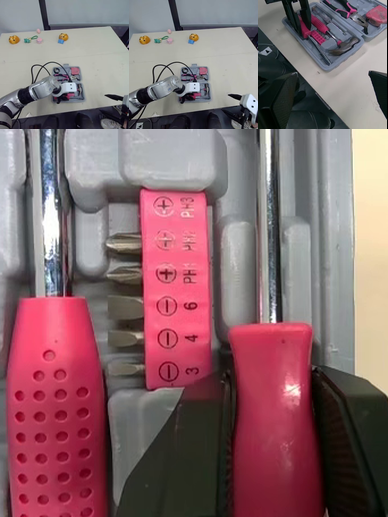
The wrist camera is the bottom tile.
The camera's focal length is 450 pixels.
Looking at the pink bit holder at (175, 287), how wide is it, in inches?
About 0.7 in
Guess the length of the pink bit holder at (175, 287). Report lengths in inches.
About 1.9 in
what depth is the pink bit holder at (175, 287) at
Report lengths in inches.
About 4.3 in
